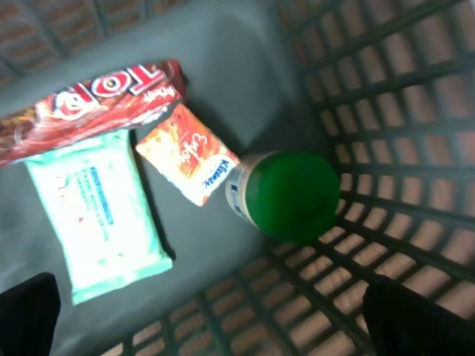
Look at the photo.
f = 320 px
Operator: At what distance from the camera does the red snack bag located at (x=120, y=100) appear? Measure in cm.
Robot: 25.1
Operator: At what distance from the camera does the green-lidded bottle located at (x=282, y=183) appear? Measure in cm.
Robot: 22.5
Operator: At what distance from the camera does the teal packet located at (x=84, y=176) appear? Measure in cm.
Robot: 25.7
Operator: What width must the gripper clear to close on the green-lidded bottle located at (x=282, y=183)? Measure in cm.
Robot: 6.3
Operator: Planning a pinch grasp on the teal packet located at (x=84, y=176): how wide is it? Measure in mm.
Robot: 76
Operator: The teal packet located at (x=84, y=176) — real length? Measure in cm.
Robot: 12.5
